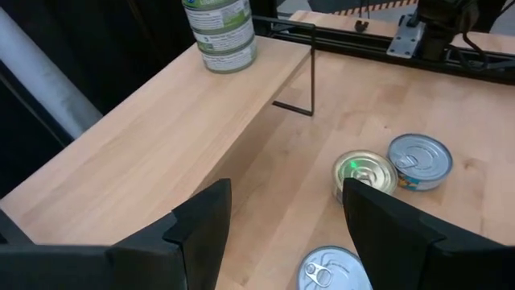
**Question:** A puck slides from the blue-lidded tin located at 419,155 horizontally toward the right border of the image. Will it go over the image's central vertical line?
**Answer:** no

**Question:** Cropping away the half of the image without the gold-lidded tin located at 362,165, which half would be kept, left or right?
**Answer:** right

